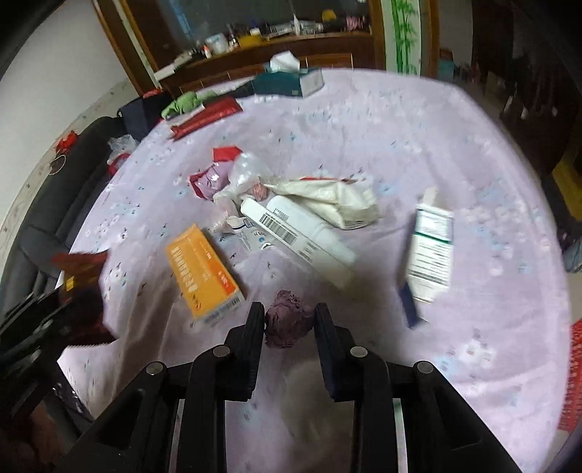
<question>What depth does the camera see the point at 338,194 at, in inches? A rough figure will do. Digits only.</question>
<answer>7</answer>
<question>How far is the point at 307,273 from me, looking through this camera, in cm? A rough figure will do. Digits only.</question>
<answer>20</answer>
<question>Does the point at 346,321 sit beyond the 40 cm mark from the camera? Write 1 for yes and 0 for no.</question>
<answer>0</answer>
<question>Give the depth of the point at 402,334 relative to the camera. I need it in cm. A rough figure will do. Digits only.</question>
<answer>15</answer>
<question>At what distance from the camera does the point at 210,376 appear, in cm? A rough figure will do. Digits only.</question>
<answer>6</answer>
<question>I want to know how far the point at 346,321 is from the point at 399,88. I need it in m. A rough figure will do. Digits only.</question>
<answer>0.52</answer>
